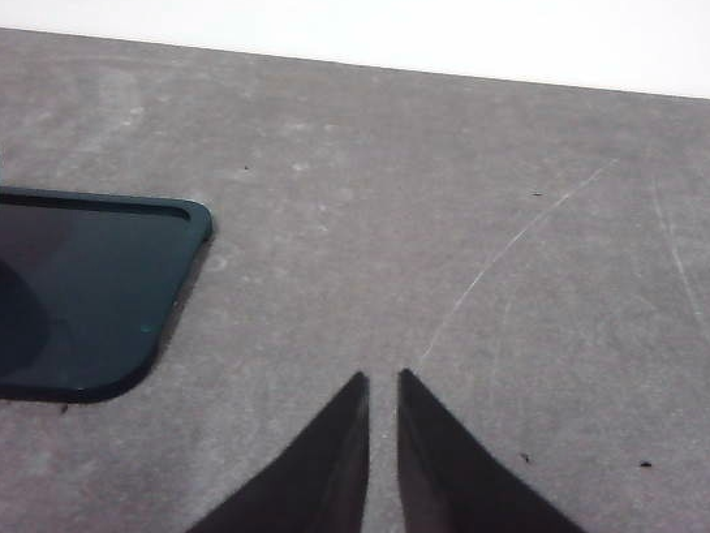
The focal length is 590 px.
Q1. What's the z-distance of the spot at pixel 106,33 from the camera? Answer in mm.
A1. The spot at pixel 106,33 sits 682 mm from the camera.

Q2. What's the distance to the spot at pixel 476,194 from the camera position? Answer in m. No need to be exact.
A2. The camera sees the spot at pixel 476,194 at a depth of 0.44 m.

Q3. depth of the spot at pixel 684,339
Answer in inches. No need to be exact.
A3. Looking through the camera, the spot at pixel 684,339 is about 13 in away.

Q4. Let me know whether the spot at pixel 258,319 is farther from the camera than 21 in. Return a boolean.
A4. False

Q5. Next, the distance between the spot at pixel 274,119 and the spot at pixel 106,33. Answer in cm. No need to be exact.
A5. As the crow flies, the spot at pixel 274,119 to the spot at pixel 106,33 is 29 cm.

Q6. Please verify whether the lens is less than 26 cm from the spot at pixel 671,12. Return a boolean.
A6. False

